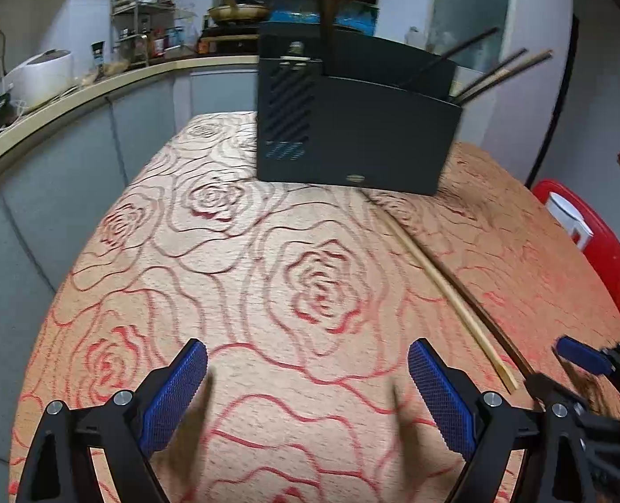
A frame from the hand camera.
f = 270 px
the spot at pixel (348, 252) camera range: 0.21 m
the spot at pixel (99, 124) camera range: 0.51 m
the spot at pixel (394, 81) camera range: 0.24 m
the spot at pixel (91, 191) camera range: 0.54 m
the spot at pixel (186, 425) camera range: 0.10 m
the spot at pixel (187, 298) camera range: 0.16 m
